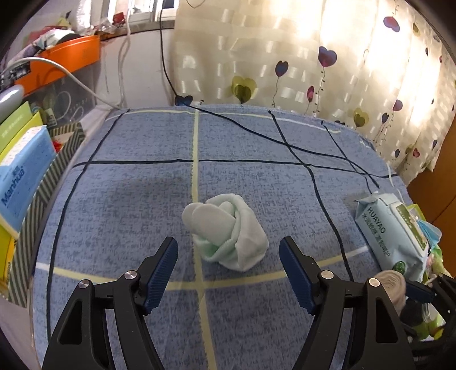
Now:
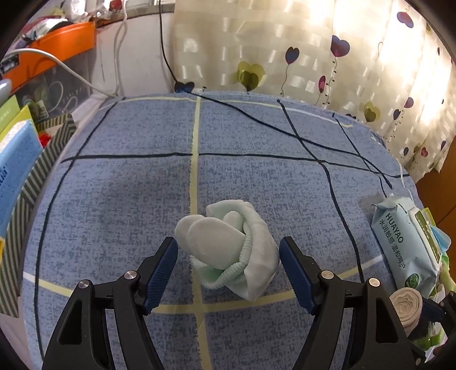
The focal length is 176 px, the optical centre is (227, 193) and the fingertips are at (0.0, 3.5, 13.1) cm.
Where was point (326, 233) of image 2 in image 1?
[310, 225]
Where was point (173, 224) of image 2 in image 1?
[178, 216]
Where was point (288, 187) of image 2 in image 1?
[276, 186]
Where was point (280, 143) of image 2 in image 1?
[270, 150]
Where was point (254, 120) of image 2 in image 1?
[247, 130]
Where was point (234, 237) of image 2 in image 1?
[227, 218]
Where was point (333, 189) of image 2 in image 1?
[317, 188]
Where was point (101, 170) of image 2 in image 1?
[114, 173]
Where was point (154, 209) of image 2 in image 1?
[162, 205]
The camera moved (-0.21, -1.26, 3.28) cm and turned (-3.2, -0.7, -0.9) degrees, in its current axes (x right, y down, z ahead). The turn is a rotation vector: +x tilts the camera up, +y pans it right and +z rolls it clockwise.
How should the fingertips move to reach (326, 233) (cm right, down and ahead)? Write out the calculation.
Match in image 1: (310, 225)
Lens distortion: too large to triangulate
Estimated depth ~ 15.9 cm
Right of the camera ~ 10.3 cm
Down from the camera ~ 4.2 cm
From the fingertips = (right, down, depth) - fingertips = (10.3, 4.2, 15.9) - (0.0, 3.5, 13.1) = (10.3, 0.7, 2.8) cm
Between the fingers? no
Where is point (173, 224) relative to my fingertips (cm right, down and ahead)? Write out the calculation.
Match in image 1: (178, 216)
Lens distortion: small
Corrected for the turn = (178, 216) rotated by (3.2, 0.7, 0.9) degrees = (180, 205)
Shift in y = 205 - 224 = -19 px
Pixels from centre = 205 - 193 = 12 px
Depth = (focal length * move down - pixels from centre * move ahead) / shift = (176 * (-1.26) - 12 * 3.28) / (-19) = (-221.76 - 39.36) / (-19) = -261.12 / (-19) = 13.7 cm
Right of the camera ~ -4.4 cm
Down from the camera ~ 2.5 cm
From the fingertips = (right, down, depth) - fingertips = (-4.4, 2.5, 13.7) - (0.0, 3.5, 13.1) = (-4.4, -1.0, 0.6) cm
Between the fingers? maybe
